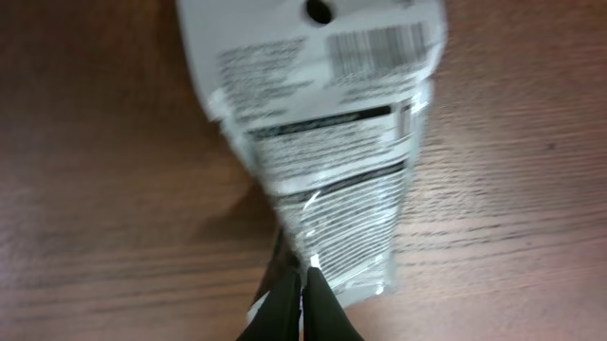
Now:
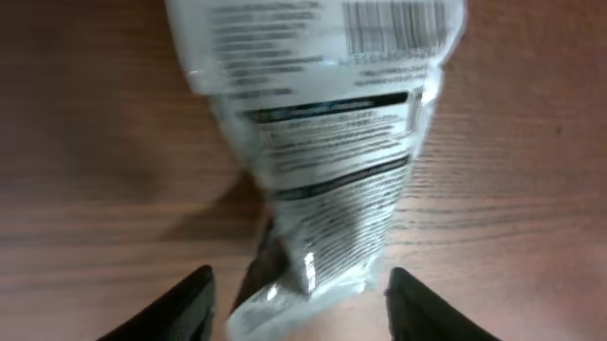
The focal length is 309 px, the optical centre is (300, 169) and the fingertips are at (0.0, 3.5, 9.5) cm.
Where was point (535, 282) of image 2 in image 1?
[572, 297]
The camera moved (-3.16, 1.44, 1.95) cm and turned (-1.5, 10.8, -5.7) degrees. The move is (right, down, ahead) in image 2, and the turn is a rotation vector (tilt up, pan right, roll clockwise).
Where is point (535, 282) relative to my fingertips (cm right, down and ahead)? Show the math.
In image 1: (572, 297)
Lens distortion: small
With the camera's turn undone = (572, 297) rotated by (1.5, -10.8, 5.7) degrees = (469, 292)
Parallax in x = 469 − 535 = -66 px
Pixels from centre = 469 − 300 = 169 px
Depth = (focal length × move right − pixels from centre × move ahead) ÷ parallax = (309 × (-3.16) − 169 × 1.95) ÷ (-66) = (-976.44 − 329.55) ÷ (-66) = -1305.99 ÷ (-66) = 19.8 cm
Right of the camera ≈ 15.3 cm
Down from the camera ≈ 7.4 cm
From the fingertips = (right, down, depth) − fingertips = (15.3, 7.4, 19.8) − (0.0, 3.5, 9.5) = (15.3, 3.9, 10.3) cm
Between the fingers? no
